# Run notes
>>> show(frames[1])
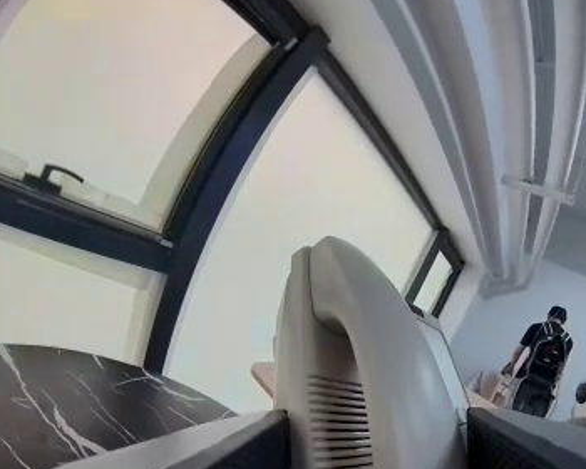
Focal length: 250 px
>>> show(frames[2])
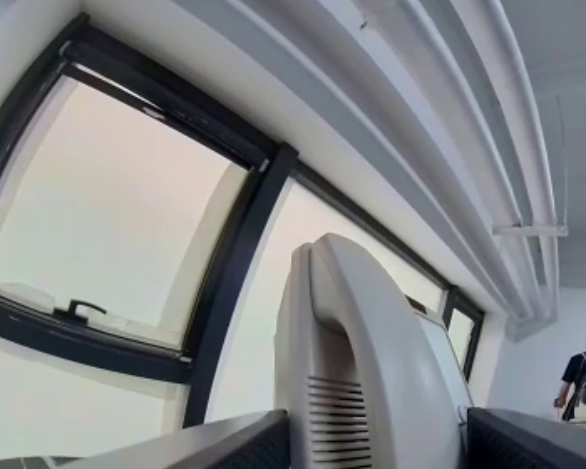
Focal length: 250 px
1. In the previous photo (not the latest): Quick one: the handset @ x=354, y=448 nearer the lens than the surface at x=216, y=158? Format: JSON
{"estimate": true}
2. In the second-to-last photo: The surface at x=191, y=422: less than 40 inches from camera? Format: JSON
{"estimate": true}
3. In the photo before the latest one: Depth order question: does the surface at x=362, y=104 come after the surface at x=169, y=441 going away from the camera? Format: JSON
{"estimate": true}
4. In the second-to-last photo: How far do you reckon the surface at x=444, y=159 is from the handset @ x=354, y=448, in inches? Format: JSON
{"estimate_in": 50.4}
